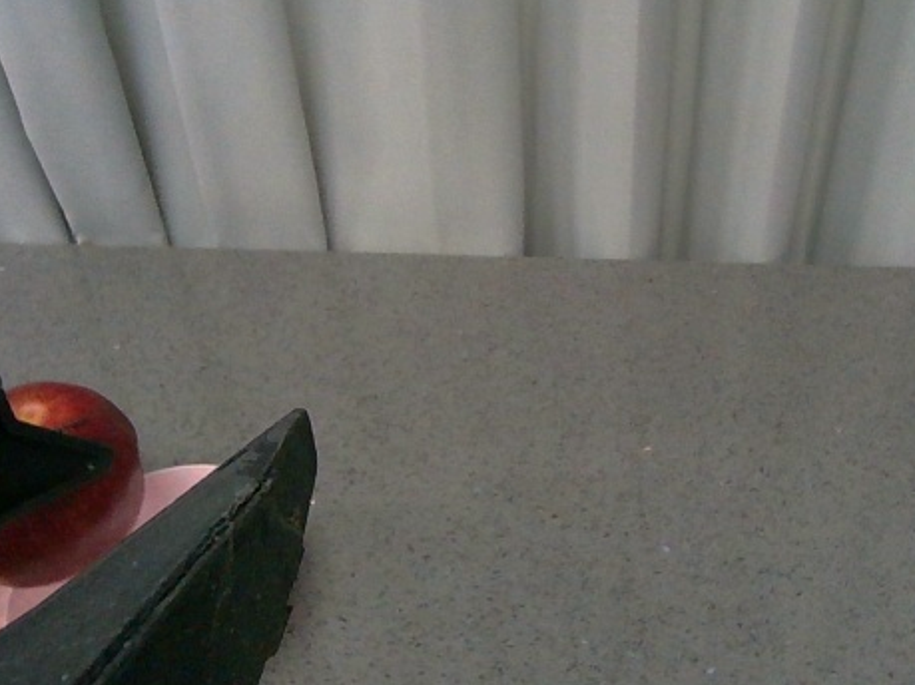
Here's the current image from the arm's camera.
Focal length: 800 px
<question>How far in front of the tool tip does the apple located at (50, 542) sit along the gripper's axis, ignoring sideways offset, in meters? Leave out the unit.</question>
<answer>0.139</answer>
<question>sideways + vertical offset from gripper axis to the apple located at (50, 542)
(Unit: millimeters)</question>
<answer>214 to the left, then 191 down</answer>
